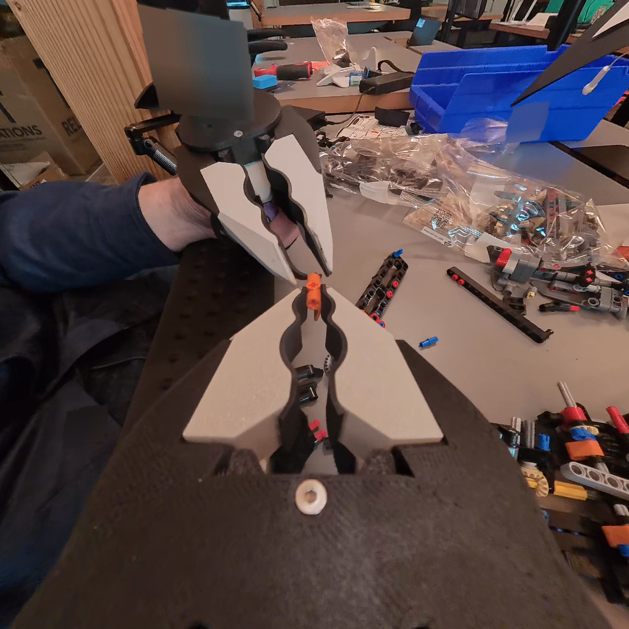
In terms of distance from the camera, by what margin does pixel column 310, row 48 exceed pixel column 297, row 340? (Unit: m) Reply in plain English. Relative to the camera, pixel column 310, row 48 is deeper than pixel column 297, row 340 by 0.941m.
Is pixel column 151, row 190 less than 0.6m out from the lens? Yes.
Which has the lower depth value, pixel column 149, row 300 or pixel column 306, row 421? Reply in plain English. Between pixel column 149, row 300 and pixel column 306, row 421, the lens is nearest to pixel column 306, row 421.
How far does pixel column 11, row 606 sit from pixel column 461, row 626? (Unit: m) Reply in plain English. The vector from pixel column 461, row 626 to pixel column 11, row 606 has a length of 0.395m.
